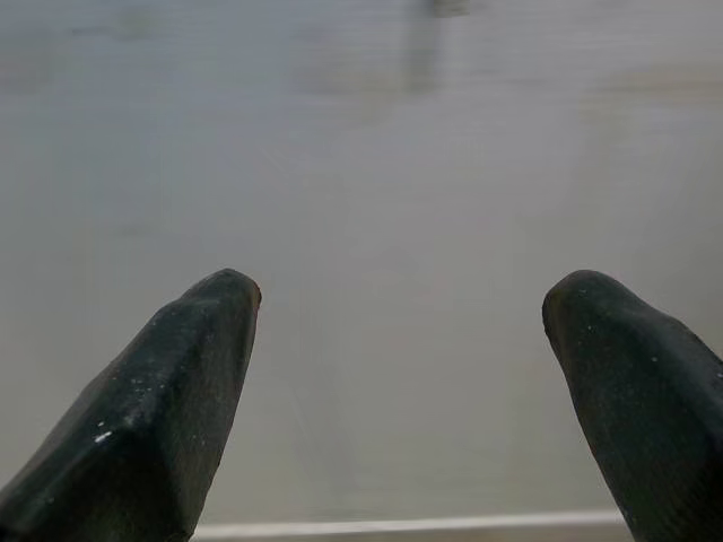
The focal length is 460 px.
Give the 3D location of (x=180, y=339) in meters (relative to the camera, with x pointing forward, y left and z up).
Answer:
(0.070, 0.028, -0.012)

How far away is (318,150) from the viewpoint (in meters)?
0.423

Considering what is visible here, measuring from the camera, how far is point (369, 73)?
38.3 centimetres

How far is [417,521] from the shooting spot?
2.683 feet

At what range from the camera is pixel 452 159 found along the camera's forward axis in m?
0.428

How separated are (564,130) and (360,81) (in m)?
0.188

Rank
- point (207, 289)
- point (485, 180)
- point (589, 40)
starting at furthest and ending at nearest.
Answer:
point (485, 180)
point (589, 40)
point (207, 289)

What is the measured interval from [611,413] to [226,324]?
6.8cm

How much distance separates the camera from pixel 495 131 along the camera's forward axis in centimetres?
41.2

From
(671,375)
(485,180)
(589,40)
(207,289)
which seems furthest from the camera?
(485,180)

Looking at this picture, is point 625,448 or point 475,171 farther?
point 475,171

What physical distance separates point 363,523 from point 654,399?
2.868ft

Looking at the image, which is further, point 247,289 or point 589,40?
point 589,40

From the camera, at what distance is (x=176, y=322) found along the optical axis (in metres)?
0.074

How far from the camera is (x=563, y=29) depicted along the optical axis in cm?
36.4

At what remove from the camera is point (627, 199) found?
1.471 feet

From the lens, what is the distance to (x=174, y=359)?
2.58 inches

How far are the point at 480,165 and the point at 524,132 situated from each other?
47 millimetres

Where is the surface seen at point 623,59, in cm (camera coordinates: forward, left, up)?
(37.7, -21.7, 16.8)

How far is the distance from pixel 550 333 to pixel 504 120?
0.348m

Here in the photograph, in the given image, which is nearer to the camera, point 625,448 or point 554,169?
point 625,448

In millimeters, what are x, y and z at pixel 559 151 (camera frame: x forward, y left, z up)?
(422, -184, 103)
